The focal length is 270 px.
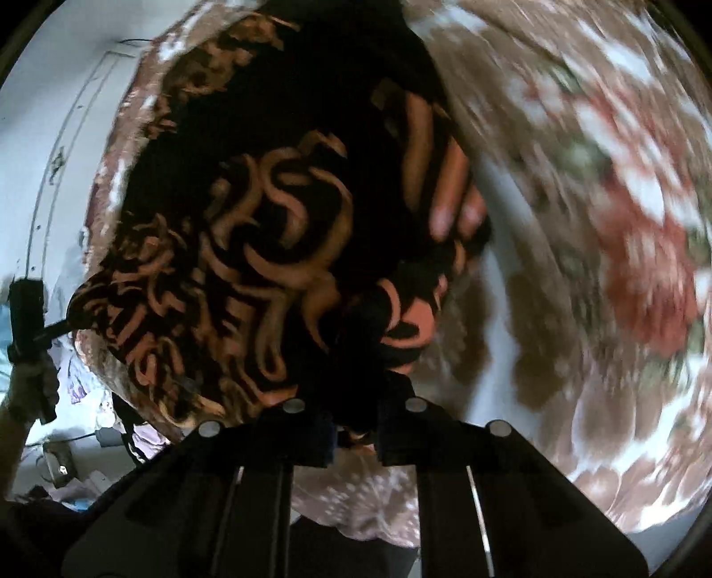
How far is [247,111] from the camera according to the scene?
0.292 m

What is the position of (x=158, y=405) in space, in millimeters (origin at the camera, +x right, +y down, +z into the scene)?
(-351, 208, 362)

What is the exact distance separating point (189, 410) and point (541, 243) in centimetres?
49.5

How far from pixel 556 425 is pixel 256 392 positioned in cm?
32.6

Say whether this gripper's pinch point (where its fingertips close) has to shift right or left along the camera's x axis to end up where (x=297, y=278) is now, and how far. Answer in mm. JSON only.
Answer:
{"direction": "left", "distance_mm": 60}

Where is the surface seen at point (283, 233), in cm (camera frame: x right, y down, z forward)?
(-7.7, -6.0, 28.5)

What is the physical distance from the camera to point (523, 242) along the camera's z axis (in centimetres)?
21.1

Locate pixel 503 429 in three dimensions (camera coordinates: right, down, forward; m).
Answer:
(0.048, 0.045, 0.070)

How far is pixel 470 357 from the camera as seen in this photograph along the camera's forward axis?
232mm

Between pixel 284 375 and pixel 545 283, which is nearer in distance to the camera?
pixel 545 283

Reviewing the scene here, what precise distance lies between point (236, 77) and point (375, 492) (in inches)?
22.47

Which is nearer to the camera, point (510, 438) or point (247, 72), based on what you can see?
point (510, 438)

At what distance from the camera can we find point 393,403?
0.088 m

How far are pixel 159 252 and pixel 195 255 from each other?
0.116 meters

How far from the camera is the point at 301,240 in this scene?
0.901 feet

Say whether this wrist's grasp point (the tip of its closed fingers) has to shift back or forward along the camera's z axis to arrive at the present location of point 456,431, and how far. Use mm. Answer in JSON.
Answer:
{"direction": "back", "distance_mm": 57}

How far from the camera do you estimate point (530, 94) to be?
18.6cm

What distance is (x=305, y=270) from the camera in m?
0.270

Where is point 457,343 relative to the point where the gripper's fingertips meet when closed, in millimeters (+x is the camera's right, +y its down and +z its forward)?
(93, 13, 108)

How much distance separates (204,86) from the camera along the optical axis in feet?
1.039

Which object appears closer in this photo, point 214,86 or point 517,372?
point 517,372

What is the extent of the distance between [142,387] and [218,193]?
0.400 meters

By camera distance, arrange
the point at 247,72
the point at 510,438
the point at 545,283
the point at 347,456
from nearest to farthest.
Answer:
the point at 510,438
the point at 545,283
the point at 347,456
the point at 247,72

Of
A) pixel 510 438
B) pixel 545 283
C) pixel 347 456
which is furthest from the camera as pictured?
pixel 347 456

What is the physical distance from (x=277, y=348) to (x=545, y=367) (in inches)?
10.53

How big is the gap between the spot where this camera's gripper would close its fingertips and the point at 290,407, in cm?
5.2

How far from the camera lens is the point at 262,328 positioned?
0.925 feet
